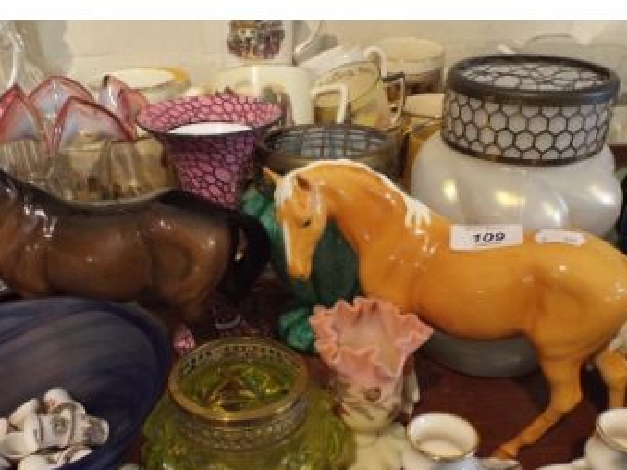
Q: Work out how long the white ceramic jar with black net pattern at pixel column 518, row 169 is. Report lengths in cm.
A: Looks like 16.3 centimeters.
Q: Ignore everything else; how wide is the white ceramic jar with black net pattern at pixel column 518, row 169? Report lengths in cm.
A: Looks like 10.1 centimeters.
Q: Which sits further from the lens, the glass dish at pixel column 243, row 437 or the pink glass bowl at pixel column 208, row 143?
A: The pink glass bowl is more distant.
